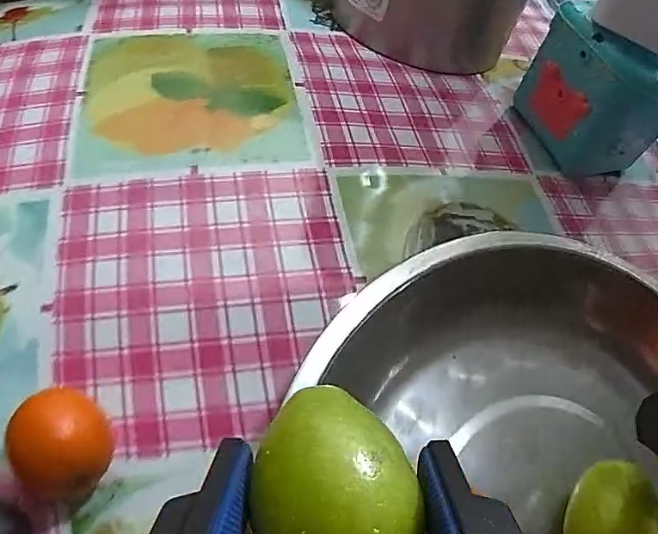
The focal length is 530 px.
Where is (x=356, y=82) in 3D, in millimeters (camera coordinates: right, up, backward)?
(16, 108, -295)

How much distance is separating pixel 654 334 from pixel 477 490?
11.7 centimetres

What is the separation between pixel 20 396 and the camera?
0.168m

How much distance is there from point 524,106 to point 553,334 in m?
0.157

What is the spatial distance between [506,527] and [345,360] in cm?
9.7

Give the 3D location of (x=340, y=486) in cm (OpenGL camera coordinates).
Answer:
(0.2, -4.2, -9.6)

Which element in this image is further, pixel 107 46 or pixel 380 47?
pixel 380 47

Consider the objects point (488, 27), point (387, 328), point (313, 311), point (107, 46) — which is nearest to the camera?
point (387, 328)

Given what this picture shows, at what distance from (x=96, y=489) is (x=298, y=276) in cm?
11.5

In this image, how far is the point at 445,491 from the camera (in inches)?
3.64

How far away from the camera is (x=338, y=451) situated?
0.101 meters

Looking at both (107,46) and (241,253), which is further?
(107,46)

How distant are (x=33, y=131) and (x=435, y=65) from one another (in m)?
0.240

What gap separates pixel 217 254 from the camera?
0.216 metres

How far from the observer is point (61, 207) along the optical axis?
0.214 meters

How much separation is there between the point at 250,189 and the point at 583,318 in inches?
6.45

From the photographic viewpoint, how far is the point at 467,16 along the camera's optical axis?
0.292 meters

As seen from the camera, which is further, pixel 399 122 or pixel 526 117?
pixel 526 117

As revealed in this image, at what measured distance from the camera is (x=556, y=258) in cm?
21.3

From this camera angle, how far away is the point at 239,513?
98 millimetres

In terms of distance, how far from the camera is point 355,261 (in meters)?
0.228

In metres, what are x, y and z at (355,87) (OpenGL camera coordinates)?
(0.015, 0.104, -0.292)

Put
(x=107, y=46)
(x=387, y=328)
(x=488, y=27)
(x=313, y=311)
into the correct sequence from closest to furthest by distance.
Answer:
(x=387, y=328) → (x=313, y=311) → (x=107, y=46) → (x=488, y=27)
